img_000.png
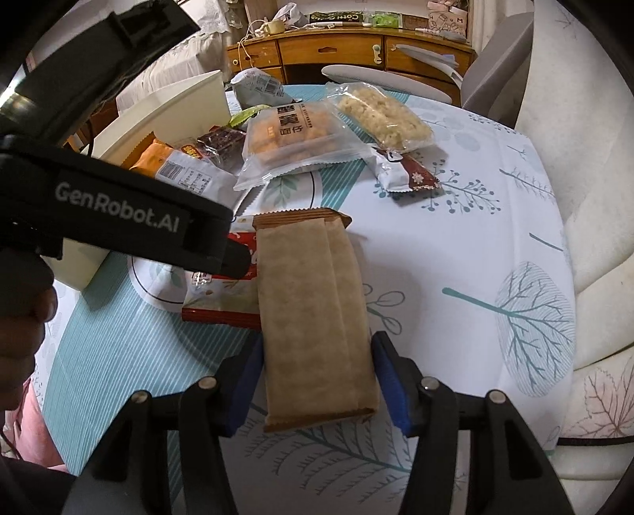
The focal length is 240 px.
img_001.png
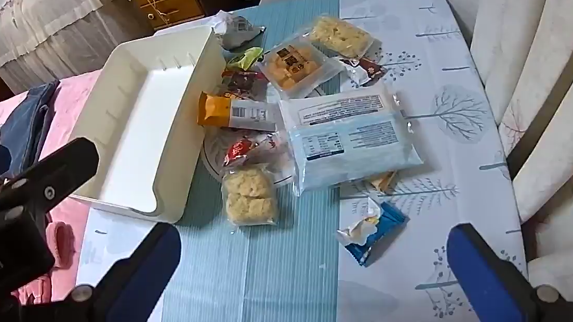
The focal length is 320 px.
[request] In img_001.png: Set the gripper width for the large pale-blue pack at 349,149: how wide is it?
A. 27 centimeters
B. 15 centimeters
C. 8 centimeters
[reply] B.
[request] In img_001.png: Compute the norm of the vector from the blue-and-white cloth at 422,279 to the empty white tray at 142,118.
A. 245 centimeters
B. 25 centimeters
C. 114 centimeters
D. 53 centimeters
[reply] D.
